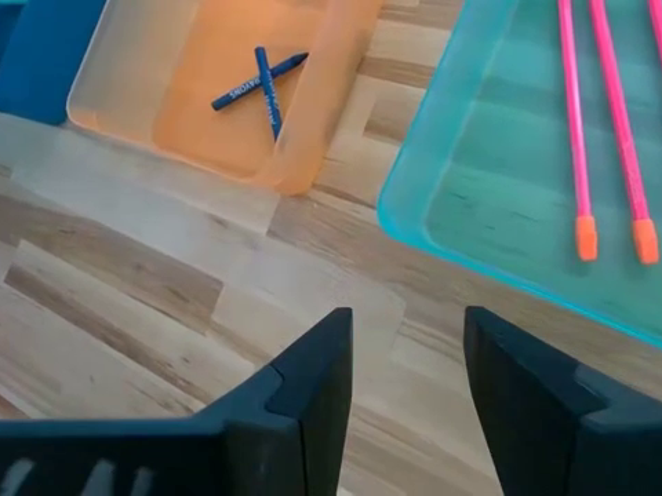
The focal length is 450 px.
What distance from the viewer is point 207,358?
343mm

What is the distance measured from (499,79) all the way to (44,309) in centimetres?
42.3

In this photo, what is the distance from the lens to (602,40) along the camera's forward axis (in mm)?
256

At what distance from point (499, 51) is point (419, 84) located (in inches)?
2.21

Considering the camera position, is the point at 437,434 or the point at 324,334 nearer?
the point at 324,334

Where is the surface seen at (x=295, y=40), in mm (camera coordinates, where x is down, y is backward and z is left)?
(-163, -353, 27)

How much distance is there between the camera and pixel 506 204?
10.66 inches

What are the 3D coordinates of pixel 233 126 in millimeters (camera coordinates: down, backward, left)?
(-98, -365, 77)

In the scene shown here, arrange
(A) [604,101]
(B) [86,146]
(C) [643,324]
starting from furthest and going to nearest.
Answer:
(B) [86,146] → (A) [604,101] → (C) [643,324]

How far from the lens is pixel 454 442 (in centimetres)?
26.4

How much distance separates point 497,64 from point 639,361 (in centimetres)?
20.1

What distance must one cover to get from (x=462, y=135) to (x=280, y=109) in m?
0.143

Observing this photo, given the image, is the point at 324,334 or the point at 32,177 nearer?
the point at 324,334

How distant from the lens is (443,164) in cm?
28.9

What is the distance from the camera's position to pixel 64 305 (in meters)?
0.411

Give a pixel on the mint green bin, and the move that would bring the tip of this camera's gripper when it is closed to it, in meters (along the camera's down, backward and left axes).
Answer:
[501, 221], offset (-0.035, -0.163, -0.086)

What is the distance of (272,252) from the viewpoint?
334 mm

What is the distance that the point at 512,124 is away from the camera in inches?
10.85
